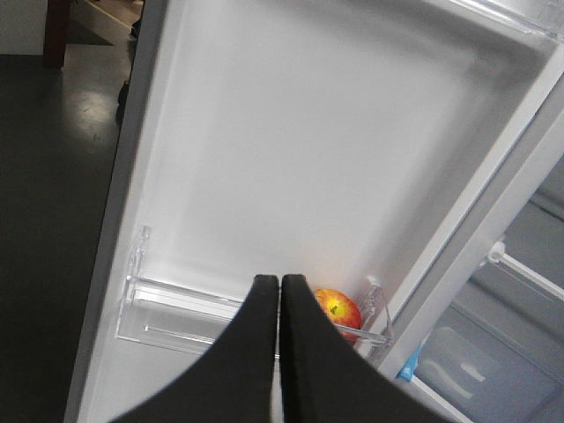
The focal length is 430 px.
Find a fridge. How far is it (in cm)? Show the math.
Position in the image: (359, 145)
Edges: (106, 211), (518, 211)
Size in the image = 518 - 106 = 412 px
Real size ~ 41.6 cm
Distance = focal length * real size / size in the image = 430 * 41.6 / 412 = 43.4 cm
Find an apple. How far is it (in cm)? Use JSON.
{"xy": [341, 310], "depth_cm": 48.5}
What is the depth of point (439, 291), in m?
0.483
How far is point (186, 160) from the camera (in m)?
0.420
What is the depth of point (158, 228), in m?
0.459
